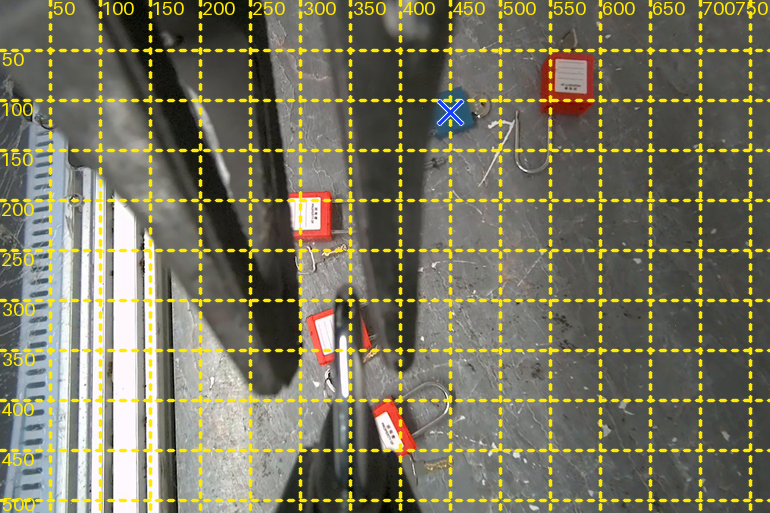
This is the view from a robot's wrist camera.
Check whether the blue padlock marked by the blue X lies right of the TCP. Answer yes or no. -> Yes
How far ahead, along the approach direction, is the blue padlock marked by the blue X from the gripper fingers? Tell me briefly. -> 30 centimeters forward.
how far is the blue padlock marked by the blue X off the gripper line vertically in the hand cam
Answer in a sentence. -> It's 3 centimeters up.
